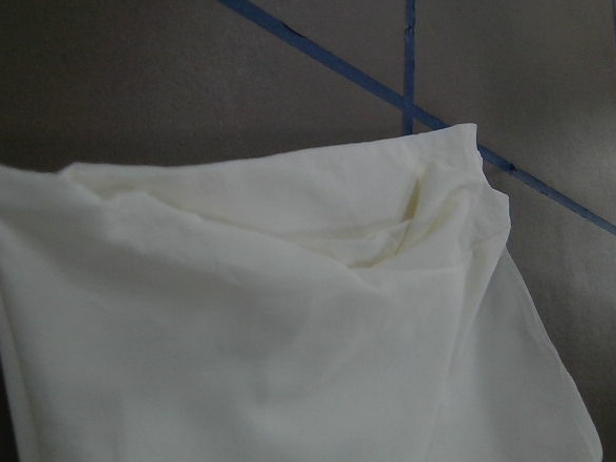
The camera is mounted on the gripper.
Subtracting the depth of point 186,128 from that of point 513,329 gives 13 centimetres.
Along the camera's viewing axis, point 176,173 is 19 centimetres out.
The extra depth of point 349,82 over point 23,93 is 11 centimetres.
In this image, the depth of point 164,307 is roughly 17 centimetres.
